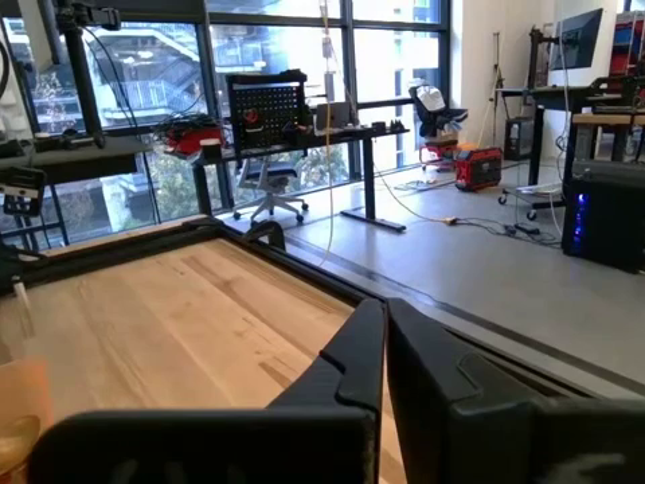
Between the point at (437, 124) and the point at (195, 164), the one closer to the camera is the point at (195, 164).
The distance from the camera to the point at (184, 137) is 2.6 meters.
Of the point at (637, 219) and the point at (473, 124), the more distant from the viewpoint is the point at (473, 124).
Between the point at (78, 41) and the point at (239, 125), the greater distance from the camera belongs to the point at (239, 125).
